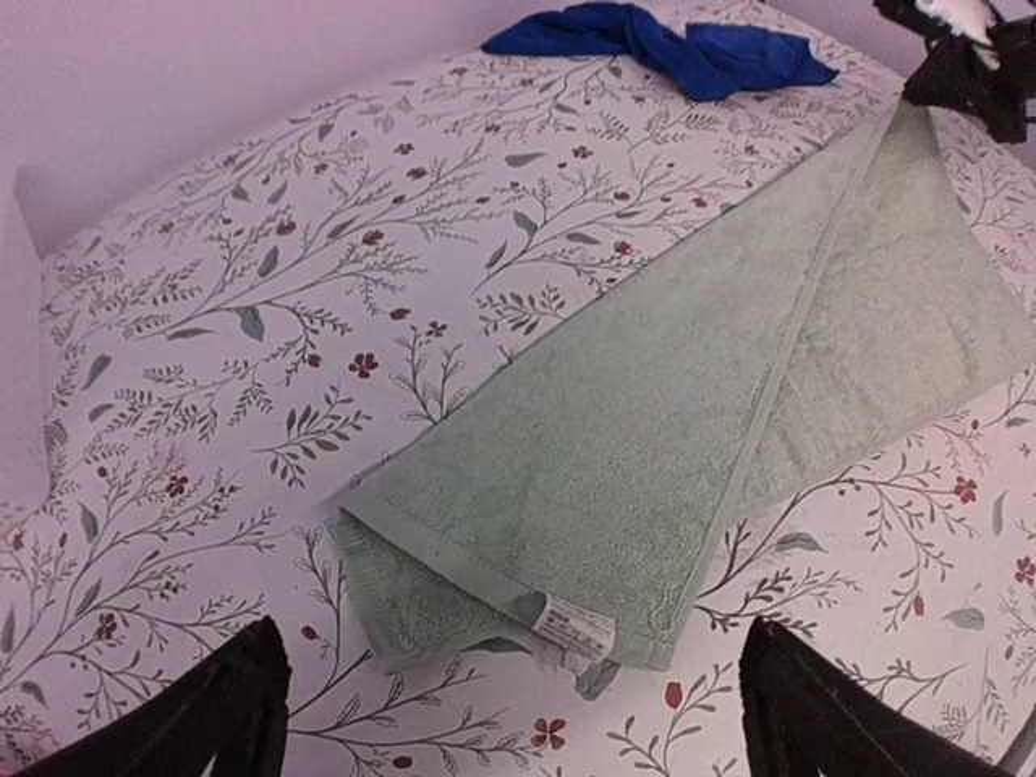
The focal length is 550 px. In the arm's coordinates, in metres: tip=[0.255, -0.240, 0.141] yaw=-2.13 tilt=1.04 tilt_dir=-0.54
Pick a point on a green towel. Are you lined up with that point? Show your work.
Green towel: at (836, 314)
Going straight down, the gripper lands at: (529, 685)
Gap right in the image ~ 0.194 m
Gap up in the image ~ 0.193 m
Image right, in the arm's axes = (cos(yaw), sin(yaw)) = (cos(-2.13), sin(-2.13)) = (-0.531, -0.848)
Image up, in the arm's axes = (-sin(yaw), cos(yaw)) = (0.848, -0.531)
Move = gap right * image right + gap up * image up = 0.194 * (-0.531, -0.848) + 0.193 * (0.848, -0.531) = (0.061, -0.267) m
Goal = tip + move = (0.255, -0.240) + (0.061, -0.267) = (0.316, -0.507) m
Length of the move = sqrt(0.061**2 + (-0.267)**2) = 0.274 m
Lined up (within 0.02 m)? 0.274 >= 0.02, so no
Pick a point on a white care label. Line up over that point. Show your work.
White care label: at (585, 632)
Going straight down, the gripper lands at: (529, 685)
Gap right in the image ~ 0.024 m
Gap up in the image ~ 0.023 m
Image right, in the arm's axes = (cos(yaw), sin(yaw)) = (cos(-2.13), sin(-2.13)) = (-0.531, -0.848)
Image up, in the arm's axes = (-sin(yaw), cos(yaw)) = (0.848, -0.531)
Move = gap right * image right + gap up * image up = 0.024 * (-0.531, -0.848) + 0.023 * (0.848, -0.531) = (0.007, -0.033) m
Goal = tip + move = (0.255, -0.240) + (0.007, -0.033) = (0.262, -0.273) m
Length of the move = sqrt(0.007**2 + (-0.033)**2) = 0.034 m
Lined up before the move (within 0.02 m)? 0.034 >= 0.02, so no
